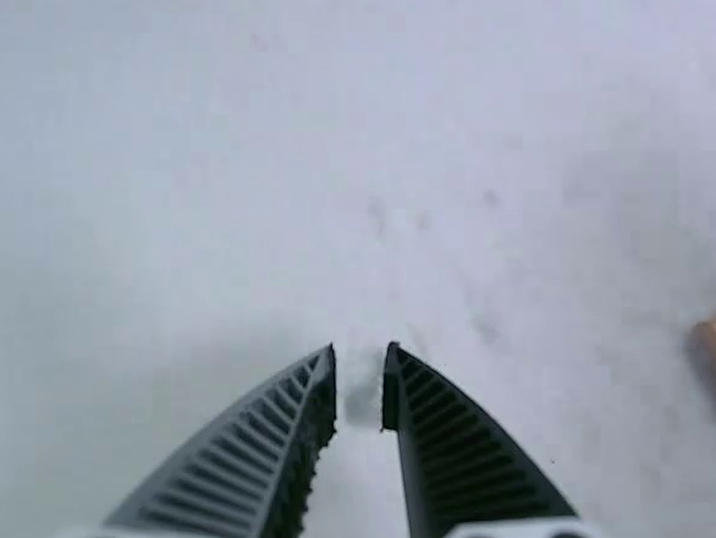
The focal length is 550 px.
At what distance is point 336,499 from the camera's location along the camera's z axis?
0.162 meters

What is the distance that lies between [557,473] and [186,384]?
4.48 inches

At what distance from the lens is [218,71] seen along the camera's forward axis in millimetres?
194

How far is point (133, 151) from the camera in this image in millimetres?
193

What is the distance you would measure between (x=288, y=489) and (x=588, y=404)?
0.330ft

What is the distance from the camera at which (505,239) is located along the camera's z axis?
0.168 meters

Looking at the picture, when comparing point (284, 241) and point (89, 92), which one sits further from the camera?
point (89, 92)

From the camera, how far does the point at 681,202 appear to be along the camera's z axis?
0.533 feet

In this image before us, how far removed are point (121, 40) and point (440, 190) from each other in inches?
5.09

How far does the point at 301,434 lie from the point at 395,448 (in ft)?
0.215

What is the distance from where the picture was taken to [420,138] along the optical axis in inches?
6.98

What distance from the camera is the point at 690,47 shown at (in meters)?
0.170

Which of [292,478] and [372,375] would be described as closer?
[292,478]

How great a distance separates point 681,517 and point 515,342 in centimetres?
6.3

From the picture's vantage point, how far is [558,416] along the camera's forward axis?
15.7 centimetres

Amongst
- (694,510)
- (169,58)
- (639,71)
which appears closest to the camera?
(694,510)

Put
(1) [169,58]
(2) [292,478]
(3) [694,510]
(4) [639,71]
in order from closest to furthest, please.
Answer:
(2) [292,478] → (3) [694,510] → (4) [639,71] → (1) [169,58]

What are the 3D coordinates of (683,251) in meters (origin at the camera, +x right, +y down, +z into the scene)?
(0.095, -0.005, 0.160)

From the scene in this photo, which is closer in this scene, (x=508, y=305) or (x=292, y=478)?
(x=292, y=478)

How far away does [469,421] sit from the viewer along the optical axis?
102mm

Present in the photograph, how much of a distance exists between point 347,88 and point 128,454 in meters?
0.136

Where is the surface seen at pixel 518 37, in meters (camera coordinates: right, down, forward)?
(0.052, -0.075, 0.178)

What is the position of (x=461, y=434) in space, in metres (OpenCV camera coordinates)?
(0.019, 0.030, 0.099)
